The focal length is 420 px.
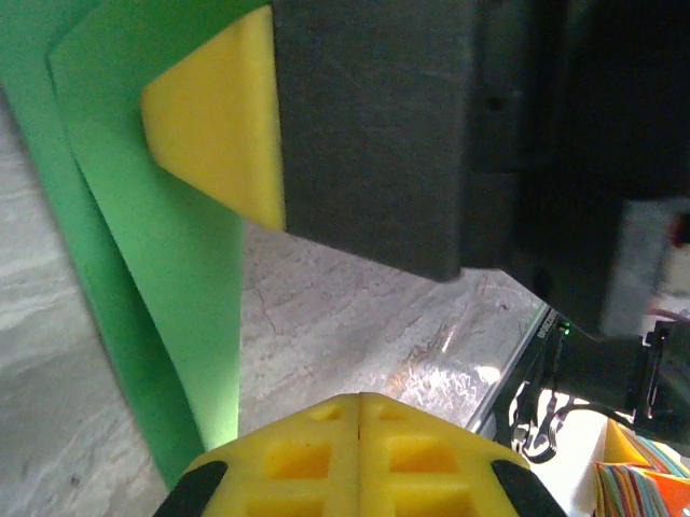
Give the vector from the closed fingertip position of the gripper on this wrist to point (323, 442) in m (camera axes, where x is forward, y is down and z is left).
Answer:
(-0.023, -0.004, 0.006)

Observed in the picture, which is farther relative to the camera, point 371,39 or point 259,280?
point 259,280

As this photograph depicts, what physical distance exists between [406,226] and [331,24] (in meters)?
0.033

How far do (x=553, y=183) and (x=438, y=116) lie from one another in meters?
0.028

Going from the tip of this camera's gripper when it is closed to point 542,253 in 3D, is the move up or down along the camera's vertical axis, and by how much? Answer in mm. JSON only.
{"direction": "up", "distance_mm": 36}

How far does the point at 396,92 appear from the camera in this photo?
2.50 inches

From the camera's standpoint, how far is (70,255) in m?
0.088

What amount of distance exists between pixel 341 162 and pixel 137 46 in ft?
0.184

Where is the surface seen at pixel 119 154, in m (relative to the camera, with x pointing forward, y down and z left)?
(0.091, -0.023, 0.050)

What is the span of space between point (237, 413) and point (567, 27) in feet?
0.402

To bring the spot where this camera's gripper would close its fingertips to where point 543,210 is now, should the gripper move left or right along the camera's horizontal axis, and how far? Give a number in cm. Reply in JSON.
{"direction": "right", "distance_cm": 3.5}

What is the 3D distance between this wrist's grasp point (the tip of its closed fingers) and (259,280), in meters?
0.052

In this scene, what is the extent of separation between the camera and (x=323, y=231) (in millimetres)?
74

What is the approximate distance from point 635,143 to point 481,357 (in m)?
0.216

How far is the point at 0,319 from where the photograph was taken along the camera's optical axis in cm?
8.0

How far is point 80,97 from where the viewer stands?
8.3cm

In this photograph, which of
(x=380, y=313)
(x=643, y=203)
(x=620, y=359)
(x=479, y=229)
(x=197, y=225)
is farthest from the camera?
(x=620, y=359)

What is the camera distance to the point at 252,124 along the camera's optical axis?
68mm

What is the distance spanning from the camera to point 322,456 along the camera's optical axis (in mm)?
71

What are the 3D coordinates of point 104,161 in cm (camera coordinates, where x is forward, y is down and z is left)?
(8.9, -2.1, 5.2)

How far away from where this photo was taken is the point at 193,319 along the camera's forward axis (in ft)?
0.360

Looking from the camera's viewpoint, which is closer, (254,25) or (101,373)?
(254,25)

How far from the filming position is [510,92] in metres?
0.075

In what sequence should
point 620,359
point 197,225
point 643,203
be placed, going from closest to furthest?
point 643,203
point 197,225
point 620,359

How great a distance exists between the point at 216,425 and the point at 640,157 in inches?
4.64

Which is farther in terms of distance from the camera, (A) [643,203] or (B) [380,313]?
(B) [380,313]

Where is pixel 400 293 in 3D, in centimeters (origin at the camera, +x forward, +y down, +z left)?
(18.3, 1.5, -2.2)
